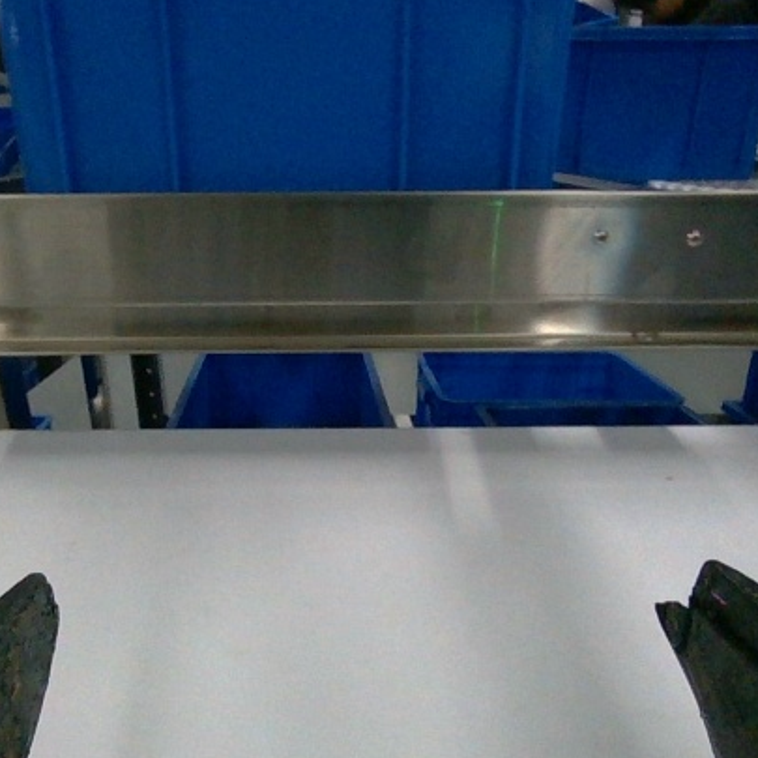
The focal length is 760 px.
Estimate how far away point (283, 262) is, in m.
0.459
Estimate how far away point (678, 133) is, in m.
0.912
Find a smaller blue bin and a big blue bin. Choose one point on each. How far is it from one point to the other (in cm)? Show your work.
Smaller blue bin: pixel (234, 390), depth ≈ 147.6 cm
Big blue bin: pixel (167, 77), depth ≈ 42.8 cm
Offset in the image plane ≈ 13.5 cm
Depth offset = 147.6 - 42.8 = 104.8 cm
Straight-line distance = √(offset in the image plane² + depth offset²) = √(13.5² + 104.8²) = 105.7 cm
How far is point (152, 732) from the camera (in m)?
0.339
